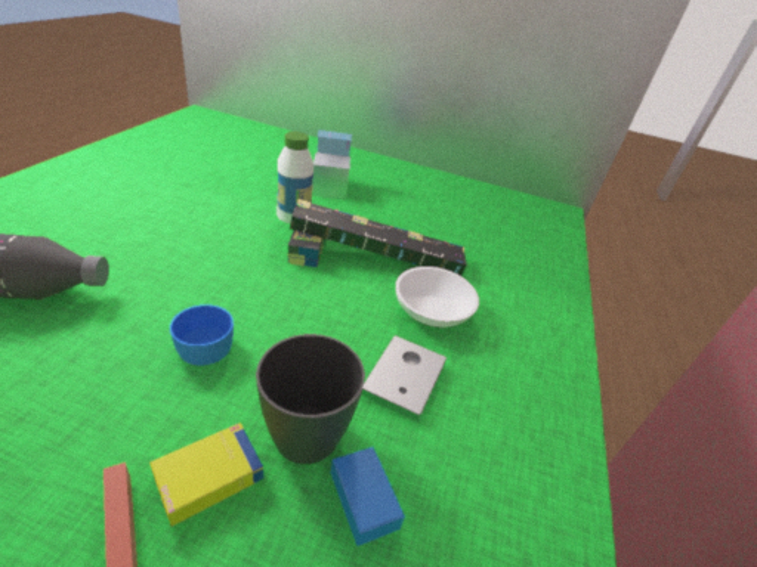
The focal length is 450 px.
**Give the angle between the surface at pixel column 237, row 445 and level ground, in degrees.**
0

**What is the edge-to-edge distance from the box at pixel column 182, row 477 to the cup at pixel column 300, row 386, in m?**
0.014

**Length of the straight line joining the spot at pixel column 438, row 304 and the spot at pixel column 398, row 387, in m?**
0.141

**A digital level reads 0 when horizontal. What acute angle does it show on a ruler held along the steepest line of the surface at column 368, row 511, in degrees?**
0

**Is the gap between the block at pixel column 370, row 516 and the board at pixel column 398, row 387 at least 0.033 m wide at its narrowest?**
Yes.

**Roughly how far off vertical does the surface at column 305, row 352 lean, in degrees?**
5

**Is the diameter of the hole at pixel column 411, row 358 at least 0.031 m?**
No.

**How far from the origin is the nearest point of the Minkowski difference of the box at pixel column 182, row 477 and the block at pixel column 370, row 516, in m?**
0.050

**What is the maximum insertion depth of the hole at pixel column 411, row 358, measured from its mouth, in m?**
0.007

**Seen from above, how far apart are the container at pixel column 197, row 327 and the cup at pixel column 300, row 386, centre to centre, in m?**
0.136

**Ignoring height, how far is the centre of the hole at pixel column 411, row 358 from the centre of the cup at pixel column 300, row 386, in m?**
0.125

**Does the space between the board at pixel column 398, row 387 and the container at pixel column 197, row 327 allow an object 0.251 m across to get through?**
No.

